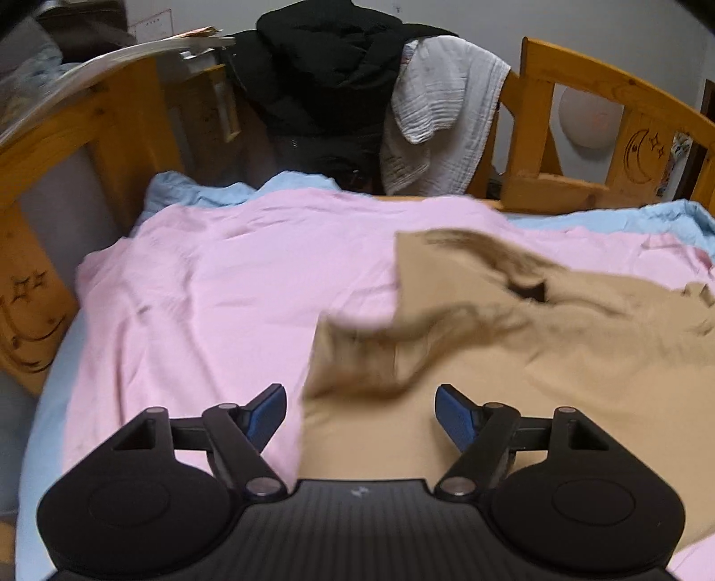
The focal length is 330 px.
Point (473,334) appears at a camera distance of 7.7 inches.
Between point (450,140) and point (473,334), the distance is 27.3 inches.
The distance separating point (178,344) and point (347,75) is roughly 20.2 inches.
